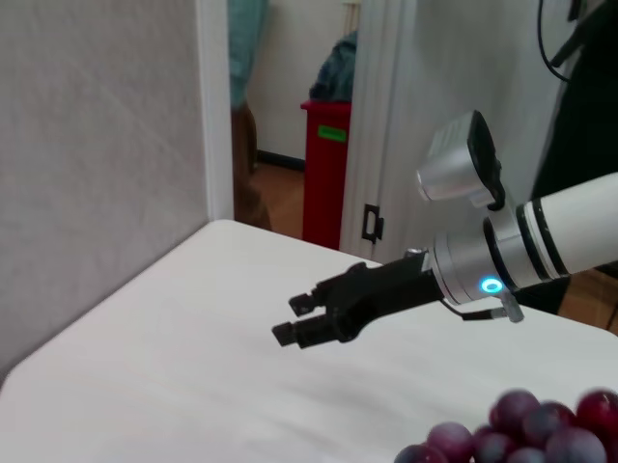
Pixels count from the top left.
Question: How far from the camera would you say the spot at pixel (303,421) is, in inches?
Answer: About 23.8 in

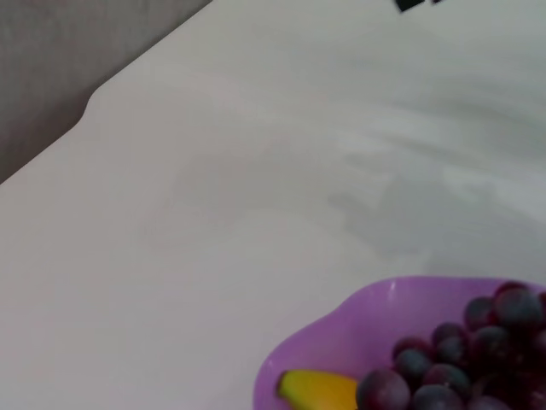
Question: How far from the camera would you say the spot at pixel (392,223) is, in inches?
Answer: About 15.9 in

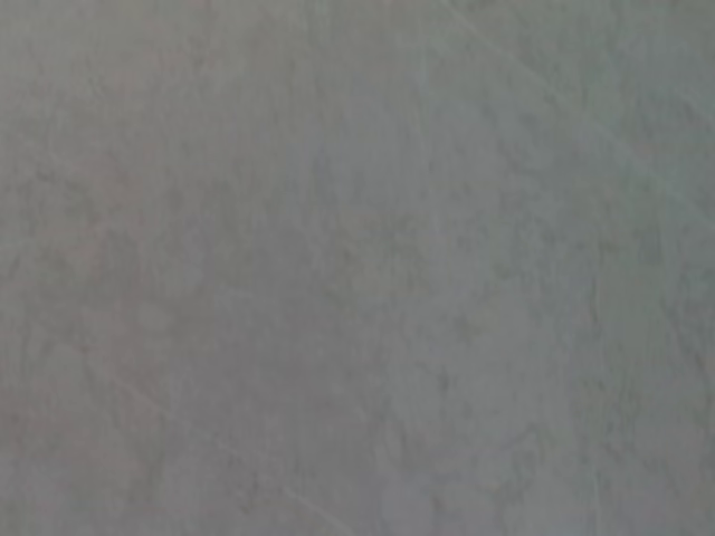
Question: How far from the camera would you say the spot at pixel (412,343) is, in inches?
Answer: About 20.5 in

